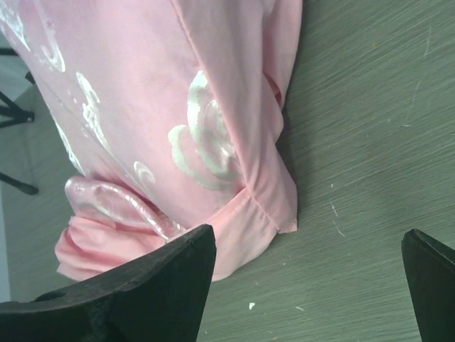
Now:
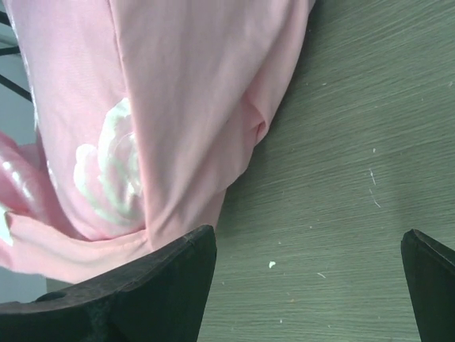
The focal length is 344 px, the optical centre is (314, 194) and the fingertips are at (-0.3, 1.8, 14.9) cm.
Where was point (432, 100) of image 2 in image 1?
[376, 135]
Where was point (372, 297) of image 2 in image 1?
[349, 322]
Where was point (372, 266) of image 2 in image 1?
[345, 292]
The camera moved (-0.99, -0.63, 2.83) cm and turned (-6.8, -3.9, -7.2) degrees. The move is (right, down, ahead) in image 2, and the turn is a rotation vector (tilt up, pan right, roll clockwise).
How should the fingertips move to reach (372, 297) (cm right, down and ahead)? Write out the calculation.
In image 1: (349, 322)
Lens distortion: small
With the camera's turn undone = (349, 322) rotated by (6.8, 3.9, 7.2) degrees = (358, 283)
Shift in x = 358 - 372 = -14 px
Pixels from centre = 358 - 314 = 44 px
Depth = (focal length × move right - pixels from centre × move ahead) / shift = (344 × (-0.99) - 44 × 2.83) / (-14) = (-340.56 - 124.52) / (-14) = -465.08 / (-14) = 33.2 cm
Right of the camera = (x - centre x) × depth / focal length = (372 - 314) × 33.2 / 344 = 5.6 cm
Down from the camera = (y - centre y) × depth / focal length = (297 - 194) × 33.2 / 344 = 9.9 cm
From the fingertips = (right, down, depth) - fingertips = (5.6, 9.9, 33.2) - (-0.3, 1.8, 14.9) = (5.9, 8.1, 18.3) cm
Between the fingers? no
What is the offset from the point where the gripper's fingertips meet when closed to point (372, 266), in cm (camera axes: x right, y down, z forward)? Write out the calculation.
In image 1: (345, 292)
Lens distortion: small
With the camera's turn undone = (345, 292) rotated by (6.8, 3.9, 7.2) degrees = (358, 254)
Shift in x = 358 - 372 = -14 px
Pixels from centre = 358 - 314 = 44 px
Depth = (focal length × move right - pixels from centre × move ahead) / shift = (344 × (-0.99) - 44 × 2.83) / (-14) = (-340.56 - 124.52) / (-14) = -465.08 / (-14) = 33.2 cm
Right of the camera = (x - centre x) × depth / focal length = (372 - 314) × 33.2 / 344 = 5.6 cm
Down from the camera = (y - centre y) × depth / focal length = (266 - 194) × 33.2 / 344 = 6.9 cm
From the fingertips = (right, down, depth) - fingertips = (5.6, 6.9, 33.2) - (-0.3, 1.8, 14.9) = (5.9, 5.1, 18.3) cm
Between the fingers? no
